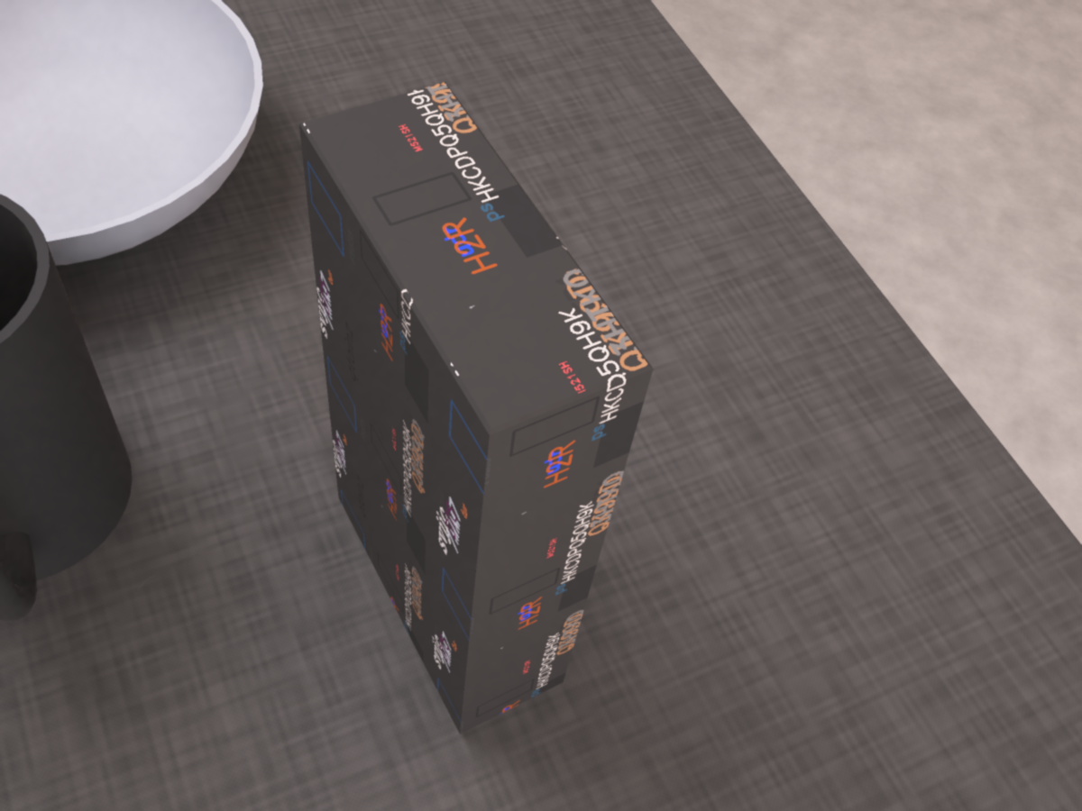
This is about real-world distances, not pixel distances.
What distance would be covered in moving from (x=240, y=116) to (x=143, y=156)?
0.05 m

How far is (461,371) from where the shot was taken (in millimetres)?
221

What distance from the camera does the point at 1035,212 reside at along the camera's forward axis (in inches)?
62.35

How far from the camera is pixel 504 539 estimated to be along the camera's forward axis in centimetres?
25.4

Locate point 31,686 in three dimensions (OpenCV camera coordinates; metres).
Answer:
(-0.155, 0.085, 0.348)

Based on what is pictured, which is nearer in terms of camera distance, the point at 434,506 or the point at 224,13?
the point at 434,506

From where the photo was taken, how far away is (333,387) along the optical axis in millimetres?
332

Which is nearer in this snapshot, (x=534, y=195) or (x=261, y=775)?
(x=261, y=775)

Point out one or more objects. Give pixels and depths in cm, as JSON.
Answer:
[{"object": "box", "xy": [465, 394], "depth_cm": 21.9}]

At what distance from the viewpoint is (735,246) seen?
1.576 ft

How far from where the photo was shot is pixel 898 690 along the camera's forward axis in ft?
1.22

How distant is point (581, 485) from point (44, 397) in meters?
0.16

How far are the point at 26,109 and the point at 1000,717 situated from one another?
444 mm

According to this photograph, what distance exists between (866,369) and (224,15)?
294mm

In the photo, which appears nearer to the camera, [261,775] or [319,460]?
[261,775]

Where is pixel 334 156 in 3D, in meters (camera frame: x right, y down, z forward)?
(-0.045, -0.055, 0.251)

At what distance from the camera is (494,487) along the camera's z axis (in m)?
0.23

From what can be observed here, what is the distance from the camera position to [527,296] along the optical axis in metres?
0.23
